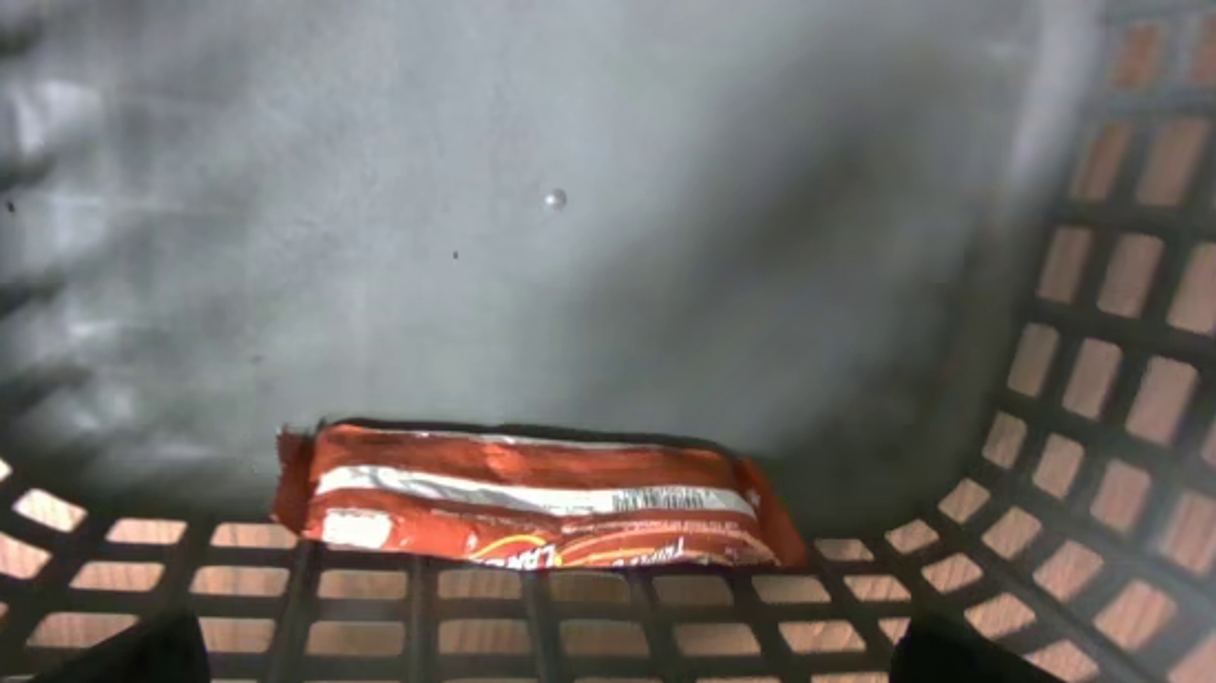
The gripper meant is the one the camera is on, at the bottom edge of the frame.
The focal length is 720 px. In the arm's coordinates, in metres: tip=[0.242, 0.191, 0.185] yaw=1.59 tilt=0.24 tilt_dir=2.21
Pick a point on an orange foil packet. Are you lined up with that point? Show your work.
Orange foil packet: at (498, 498)
Going straight down, the gripper lands at: (449, 346)
Gap right in the image: about 0.013 m
Gap up in the image: about -0.045 m
Image right, in the arm's axes = (cos(yaw), sin(yaw)) = (cos(1.59), sin(1.59)) = (-0.019, 1.000)
Image up, in the arm's axes = (-sin(yaw), cos(yaw)) = (-1.000, -0.019)
Move = gap right * image right + gap up * image up = 0.013 * (-0.019, 1.000) + (-0.045) * (-1.000, -0.019) = (0.045, 0.014) m
Goal = tip + move = (0.242, 0.191) + (0.045, 0.014) = (0.287, 0.205) m
Distance to move = sqrt(0.045^2 + 0.014^2) = 0.047 m
Lined up (within 0.02 m)? 0.047 >= 0.02, so no
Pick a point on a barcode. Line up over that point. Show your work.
Barcode: at (640, 498)
Going straight down, the gripper lands at: (449, 346)
Gap right in the image: about 0.061 m
Gap up in the image: about -0.048 m
Image right, in the arm's axes = (cos(yaw), sin(yaw)) = (cos(1.59), sin(1.59)) = (-0.019, 1.000)
Image up, in the arm's axes = (-sin(yaw), cos(yaw)) = (-1.000, -0.019)
Move = gap right * image right + gap up * image up = 0.061 * (-0.019, 1.000) + (-0.048) * (-1.000, -0.019) = (0.047, 0.062) m
Goal = tip + move = (0.242, 0.191) + (0.047, 0.062) = (0.289, 0.253) m
Distance to move = sqrt(0.047^2 + 0.062^2) = 0.078 m
Lined up before the move (within 0.02 m)? 0.078 >= 0.02, so no
